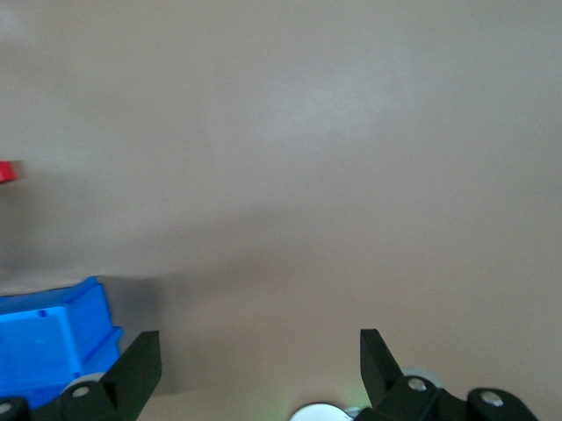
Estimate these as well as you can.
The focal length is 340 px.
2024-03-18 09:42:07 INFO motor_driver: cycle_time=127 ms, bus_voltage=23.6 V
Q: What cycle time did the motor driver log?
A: 127 ms
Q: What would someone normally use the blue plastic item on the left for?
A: It looks like a bin, which is normally used for holding or sorting small items.
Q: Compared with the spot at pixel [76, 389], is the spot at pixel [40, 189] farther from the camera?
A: Yes.
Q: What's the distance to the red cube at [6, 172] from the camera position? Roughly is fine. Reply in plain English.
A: Looking through the camera, the red cube at [6, 172] is about 63 cm away.
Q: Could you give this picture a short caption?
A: Gripper over a mostly bare surface
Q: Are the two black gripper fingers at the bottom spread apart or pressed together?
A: They are spread apart, with a wide gap between them.
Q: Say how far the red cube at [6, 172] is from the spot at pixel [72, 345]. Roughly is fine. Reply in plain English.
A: In the real scene, the red cube at [6, 172] and the spot at pixel [72, 345] are separated by 35 cm, point to point.
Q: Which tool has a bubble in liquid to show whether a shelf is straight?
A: A spirit level
